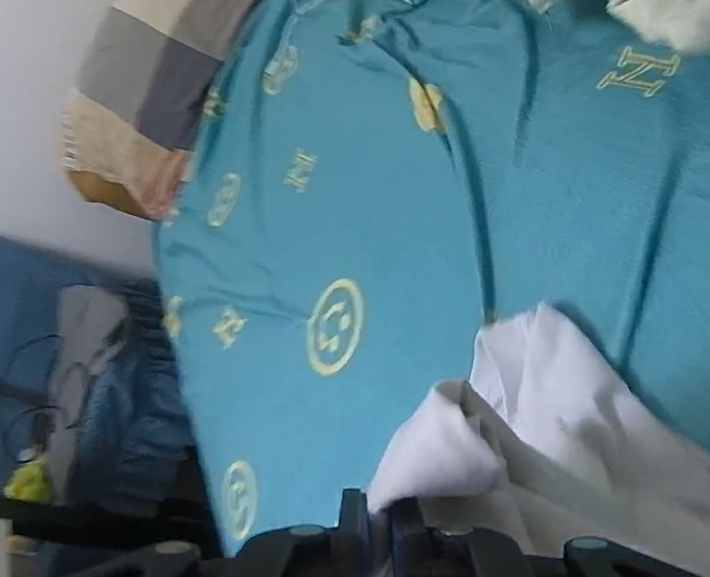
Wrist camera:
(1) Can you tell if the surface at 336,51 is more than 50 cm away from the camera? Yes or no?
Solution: yes
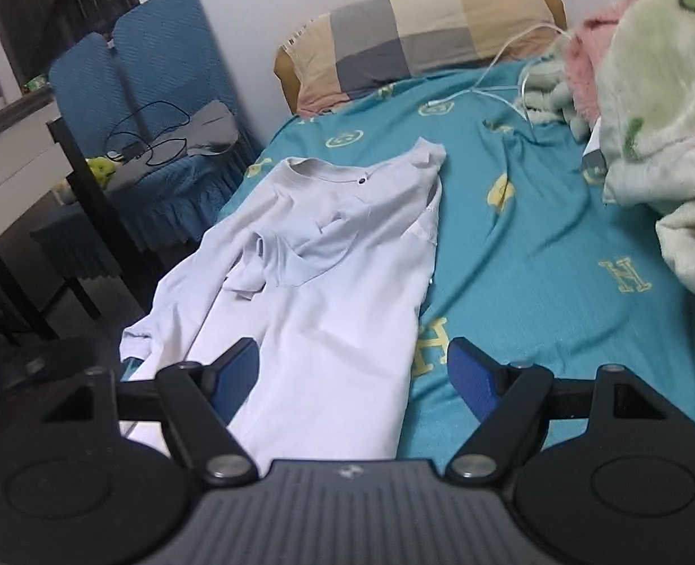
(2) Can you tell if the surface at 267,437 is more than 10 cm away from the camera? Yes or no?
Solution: yes
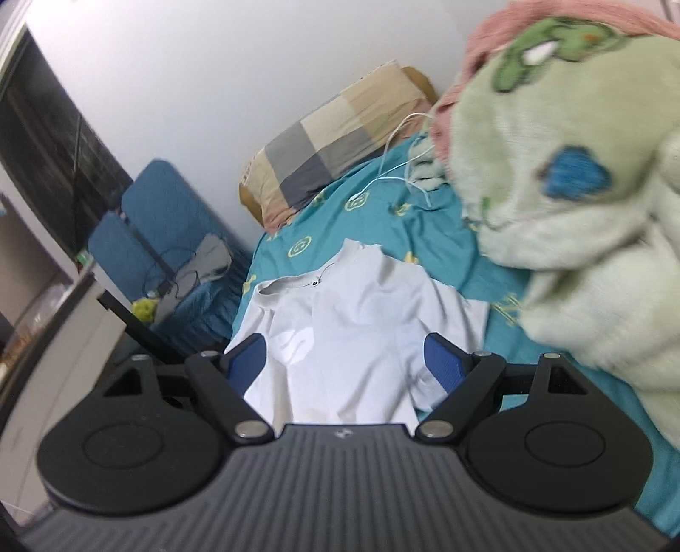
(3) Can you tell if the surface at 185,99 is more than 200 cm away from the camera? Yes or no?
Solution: no
